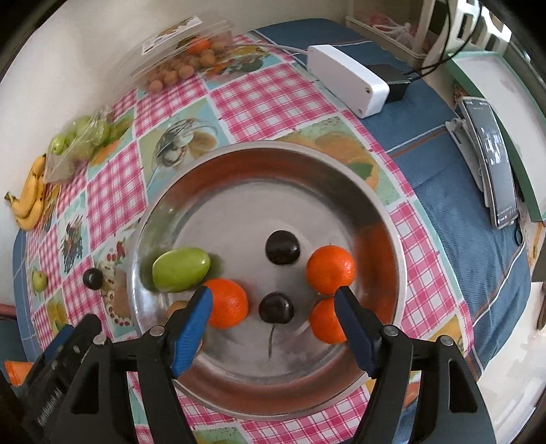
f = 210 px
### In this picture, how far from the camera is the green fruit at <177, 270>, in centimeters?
The green fruit at <177, 270> sits about 15.3 cm away.

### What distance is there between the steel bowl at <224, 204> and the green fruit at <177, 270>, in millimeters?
Approximately 75 mm.

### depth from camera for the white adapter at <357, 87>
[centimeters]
Approximately 16.7 cm.

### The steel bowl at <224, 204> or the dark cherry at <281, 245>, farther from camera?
The steel bowl, I'd say.

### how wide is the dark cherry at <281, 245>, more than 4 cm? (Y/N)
N.

